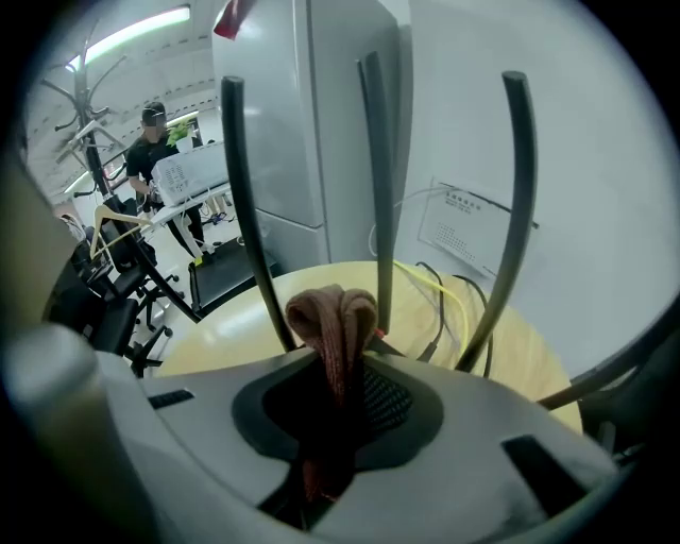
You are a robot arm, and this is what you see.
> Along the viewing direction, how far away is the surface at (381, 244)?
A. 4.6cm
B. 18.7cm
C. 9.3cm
C
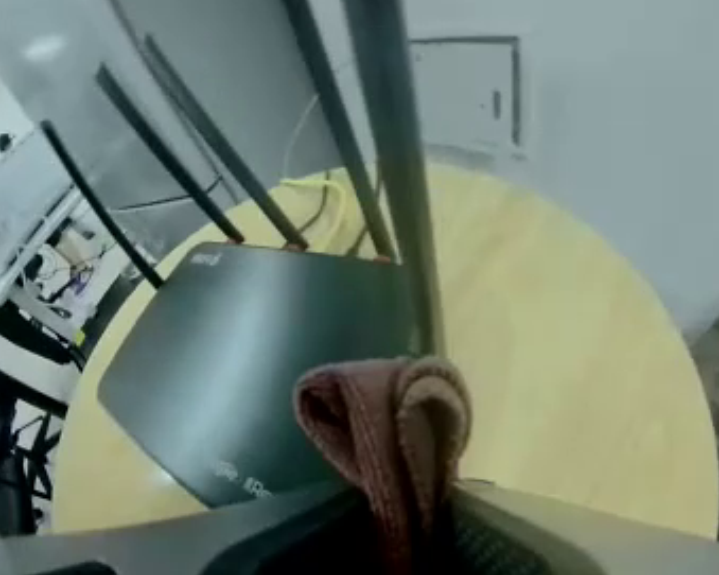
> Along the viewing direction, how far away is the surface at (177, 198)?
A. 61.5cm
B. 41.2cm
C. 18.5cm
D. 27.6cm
A
